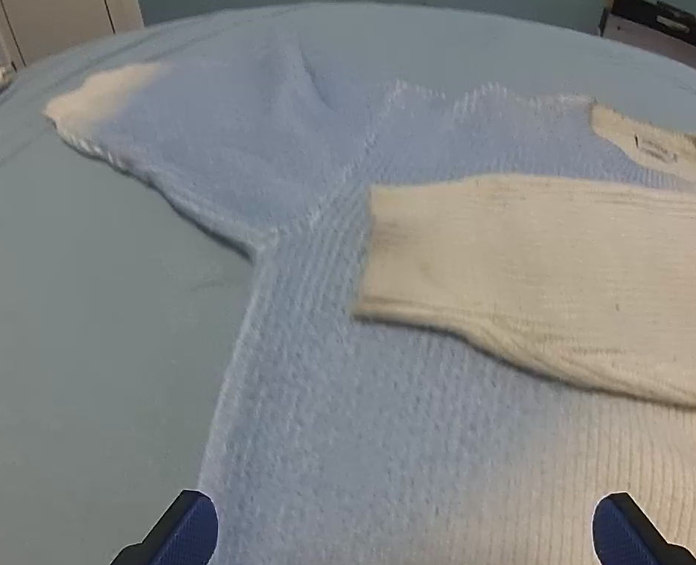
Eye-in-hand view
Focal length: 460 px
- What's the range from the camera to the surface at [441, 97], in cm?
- Roughly 43.8 centimetres.
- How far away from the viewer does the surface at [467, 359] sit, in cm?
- Roughly 26.1 centimetres.
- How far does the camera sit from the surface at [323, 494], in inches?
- Roughly 8.6 inches.
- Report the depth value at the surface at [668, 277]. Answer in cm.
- Roughly 28.9 centimetres.
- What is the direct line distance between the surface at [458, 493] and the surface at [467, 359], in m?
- Roughly 0.081 metres.
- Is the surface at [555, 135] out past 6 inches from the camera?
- Yep.
